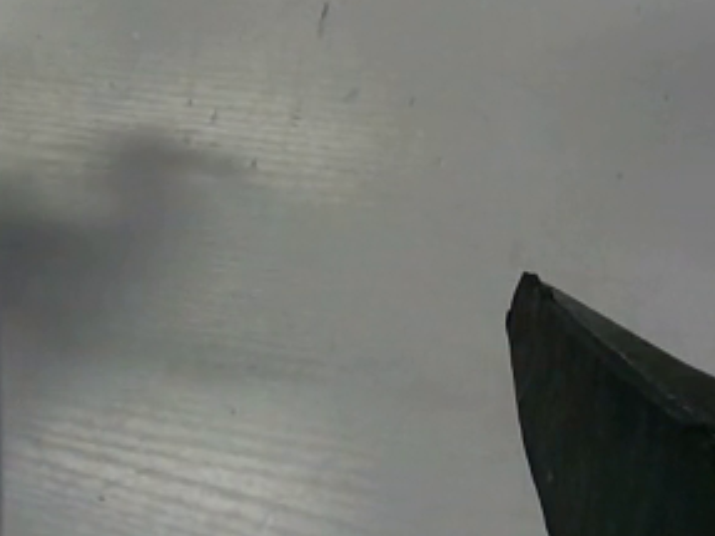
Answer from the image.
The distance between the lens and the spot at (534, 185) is 12.4 inches.
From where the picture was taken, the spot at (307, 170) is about 13.1 inches away.
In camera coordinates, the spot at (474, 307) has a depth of 12.6 inches.
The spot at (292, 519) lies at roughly 13.3 inches from the camera.
